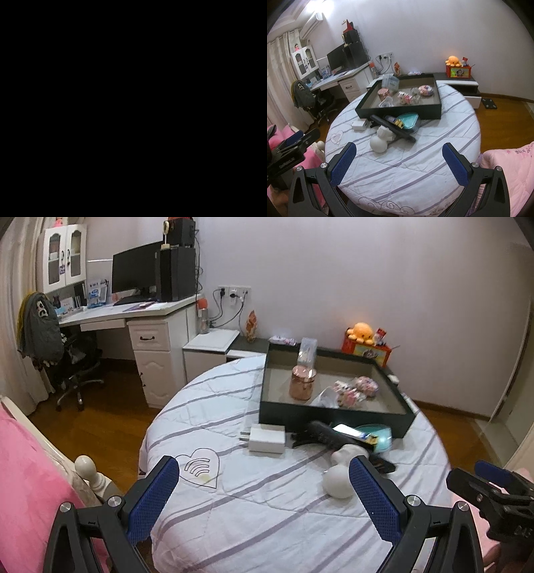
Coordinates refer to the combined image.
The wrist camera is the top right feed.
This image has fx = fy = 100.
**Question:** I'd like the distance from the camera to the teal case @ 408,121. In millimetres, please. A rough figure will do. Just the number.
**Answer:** 269

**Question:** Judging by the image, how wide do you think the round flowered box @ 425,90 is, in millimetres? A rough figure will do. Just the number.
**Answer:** 55

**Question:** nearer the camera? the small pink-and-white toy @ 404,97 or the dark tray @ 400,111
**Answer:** dark tray

